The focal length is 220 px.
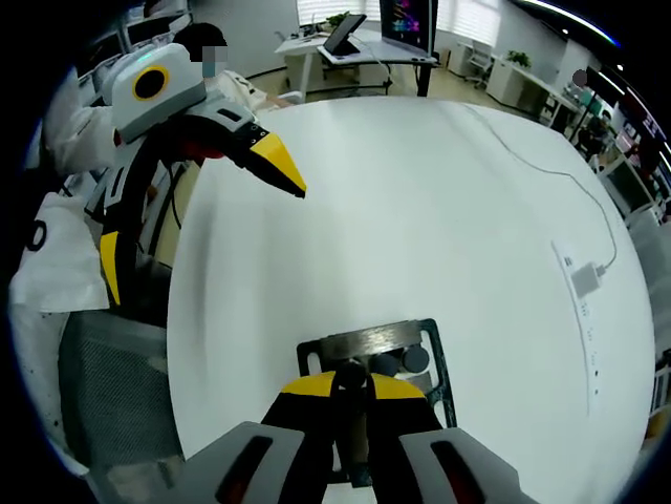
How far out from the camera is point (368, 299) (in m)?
0.222

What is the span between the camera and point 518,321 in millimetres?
200

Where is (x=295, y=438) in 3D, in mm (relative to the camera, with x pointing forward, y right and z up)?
(48, -14, -48)

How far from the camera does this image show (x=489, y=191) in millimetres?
280

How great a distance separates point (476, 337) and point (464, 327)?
0.061 ft

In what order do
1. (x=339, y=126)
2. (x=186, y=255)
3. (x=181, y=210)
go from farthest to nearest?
(x=181, y=210)
(x=339, y=126)
(x=186, y=255)

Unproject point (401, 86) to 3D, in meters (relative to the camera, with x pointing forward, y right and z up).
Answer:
(1.809, 0.619, 1.985)

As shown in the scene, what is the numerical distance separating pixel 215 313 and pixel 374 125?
399mm

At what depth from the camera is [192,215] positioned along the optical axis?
0.288m

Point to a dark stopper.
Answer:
(351,373)

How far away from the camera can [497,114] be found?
0.408 metres

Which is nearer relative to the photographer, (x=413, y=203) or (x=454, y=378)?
(x=454, y=378)

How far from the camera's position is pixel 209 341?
207 mm

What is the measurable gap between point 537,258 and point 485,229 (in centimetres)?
9.7

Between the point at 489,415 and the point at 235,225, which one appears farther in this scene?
the point at 235,225

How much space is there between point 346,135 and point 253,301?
0.306 m

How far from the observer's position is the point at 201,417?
0.556 ft

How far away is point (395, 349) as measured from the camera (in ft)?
0.521
